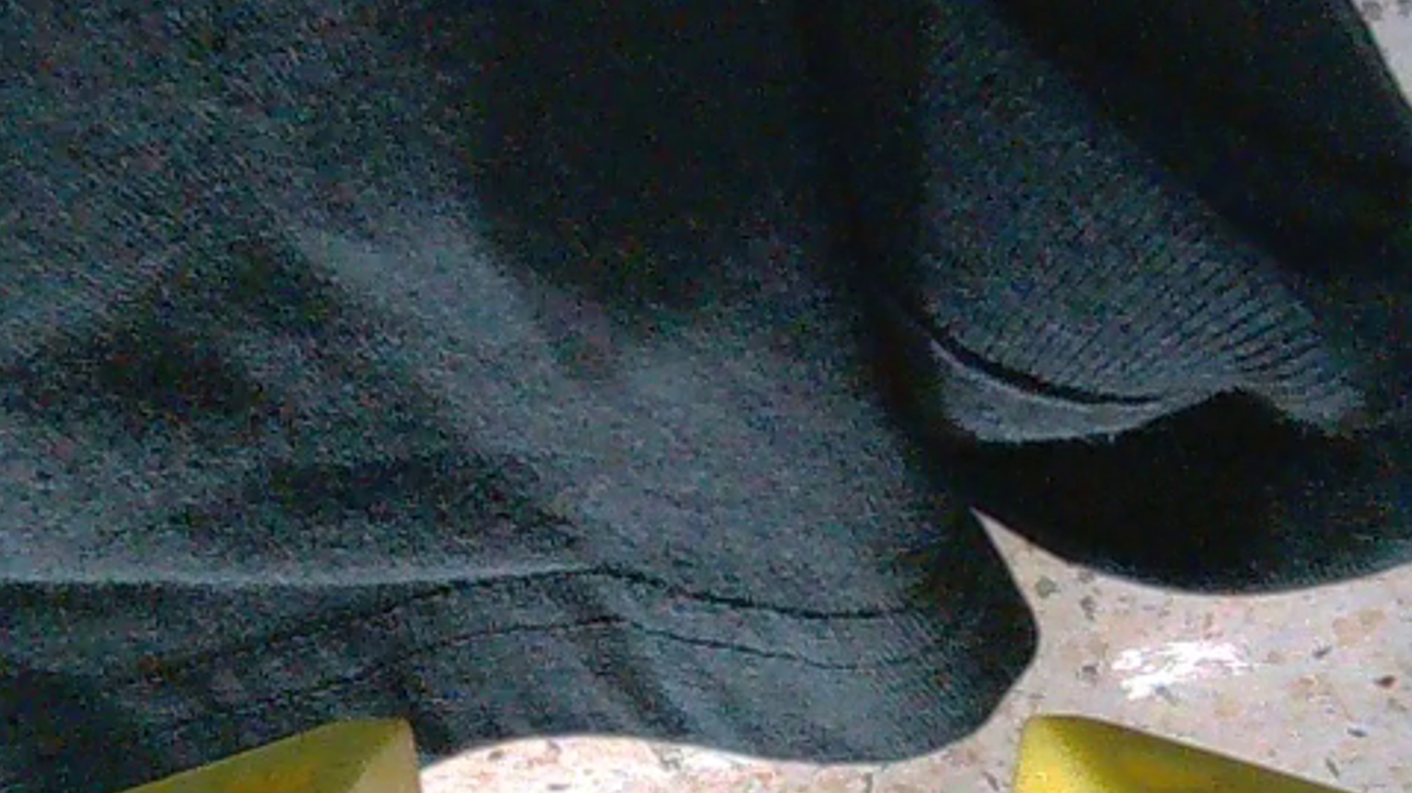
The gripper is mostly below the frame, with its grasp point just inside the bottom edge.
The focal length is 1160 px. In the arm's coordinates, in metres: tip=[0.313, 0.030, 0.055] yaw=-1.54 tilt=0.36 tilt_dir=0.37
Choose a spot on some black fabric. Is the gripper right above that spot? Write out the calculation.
Black fabric: at (891, 216)
Going straight down, the gripper lands at: (740, 669)
Error right in the picture ≈ 0.013 m
Error up in the picture ≈ 0.045 m
Picture right, in the arm's axes = (cos(yaw), sin(yaw)) = (cos(-1.54), sin(-1.54)) = (0.031, -1.000)
Picture up, in the arm's axes = (-sin(yaw), cos(yaw)) = (1.000, 0.031)
Move = error right * picture right + error up * picture up = 0.013 * (0.031, -1.000) + 0.045 * (1.000, 0.031) = (0.045, -0.012) m
Goal = tip + move = (0.313, 0.030) + (0.045, -0.012) = (0.358, 0.018) m
Distance to move = sqrt(0.045^2 + (-0.012)^2) = 0.047 m
Lined up (within 0.02 m)? 0.047 >= 0.02, so no
